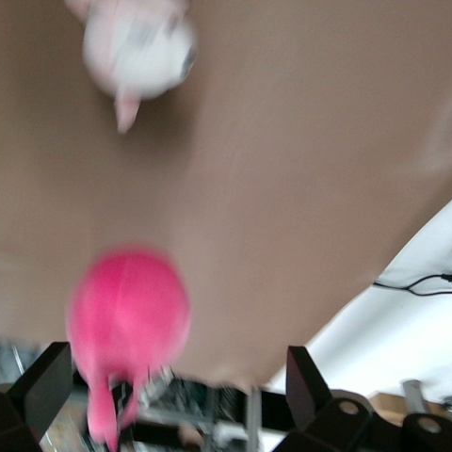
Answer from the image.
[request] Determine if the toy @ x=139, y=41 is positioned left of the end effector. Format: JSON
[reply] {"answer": true}
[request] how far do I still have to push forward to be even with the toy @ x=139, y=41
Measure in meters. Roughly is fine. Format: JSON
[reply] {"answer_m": 0.25}
